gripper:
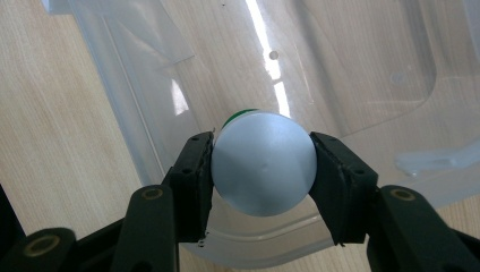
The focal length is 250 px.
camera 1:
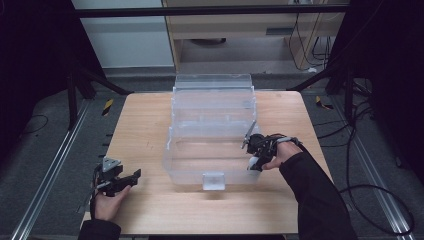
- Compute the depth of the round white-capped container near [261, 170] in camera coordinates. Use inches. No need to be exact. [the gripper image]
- 3 inches from the camera.
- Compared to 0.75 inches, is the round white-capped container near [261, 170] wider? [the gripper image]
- Yes.
